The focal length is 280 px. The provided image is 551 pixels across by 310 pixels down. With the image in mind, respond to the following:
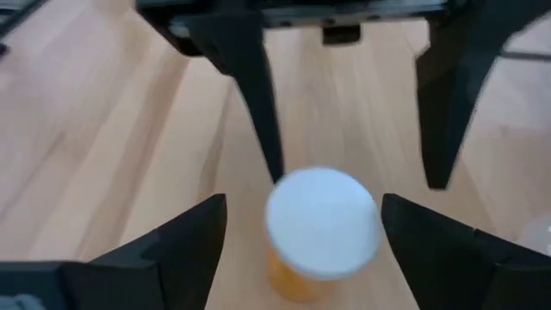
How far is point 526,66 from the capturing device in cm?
30.4

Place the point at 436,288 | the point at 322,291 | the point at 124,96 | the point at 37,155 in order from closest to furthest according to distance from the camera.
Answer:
1. the point at 436,288
2. the point at 322,291
3. the point at 37,155
4. the point at 124,96

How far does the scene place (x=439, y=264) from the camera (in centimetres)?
7.4

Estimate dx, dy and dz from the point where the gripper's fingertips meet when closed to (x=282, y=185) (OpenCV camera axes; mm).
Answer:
(-8, -6, 13)

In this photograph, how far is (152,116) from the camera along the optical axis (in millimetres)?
221

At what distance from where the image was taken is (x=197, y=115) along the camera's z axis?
0.23 metres

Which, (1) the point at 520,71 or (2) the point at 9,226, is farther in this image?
(1) the point at 520,71

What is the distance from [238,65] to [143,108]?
140mm

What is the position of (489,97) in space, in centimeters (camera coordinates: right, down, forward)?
(20.5, -5.7, 26.5)

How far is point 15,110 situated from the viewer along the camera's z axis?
0.21m

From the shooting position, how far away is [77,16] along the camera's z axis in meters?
0.30

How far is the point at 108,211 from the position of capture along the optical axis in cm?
17.1

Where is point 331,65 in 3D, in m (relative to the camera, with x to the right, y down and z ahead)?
(0.055, -0.091, 0.280)

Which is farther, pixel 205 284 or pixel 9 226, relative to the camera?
pixel 9 226

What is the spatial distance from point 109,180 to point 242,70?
0.13 meters

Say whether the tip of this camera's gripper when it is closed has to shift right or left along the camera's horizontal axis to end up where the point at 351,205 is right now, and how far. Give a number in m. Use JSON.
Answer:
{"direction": "right", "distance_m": 0.021}

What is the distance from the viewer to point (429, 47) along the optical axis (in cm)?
13.4

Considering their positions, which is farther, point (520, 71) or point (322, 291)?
point (520, 71)

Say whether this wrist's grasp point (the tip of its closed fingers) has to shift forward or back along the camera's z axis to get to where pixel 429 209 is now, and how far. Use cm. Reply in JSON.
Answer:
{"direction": "back", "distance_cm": 2.1}

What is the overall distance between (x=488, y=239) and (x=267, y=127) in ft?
0.29

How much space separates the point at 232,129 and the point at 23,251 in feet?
0.47

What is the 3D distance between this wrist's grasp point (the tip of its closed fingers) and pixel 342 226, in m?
0.02

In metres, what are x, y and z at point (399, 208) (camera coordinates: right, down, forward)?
(0.041, 0.017, 0.093)

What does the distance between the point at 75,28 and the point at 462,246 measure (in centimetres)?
37.5

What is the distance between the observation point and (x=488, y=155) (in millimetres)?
220

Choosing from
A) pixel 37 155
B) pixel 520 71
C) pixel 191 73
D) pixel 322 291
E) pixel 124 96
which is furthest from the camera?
pixel 520 71

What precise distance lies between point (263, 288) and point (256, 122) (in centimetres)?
9.0
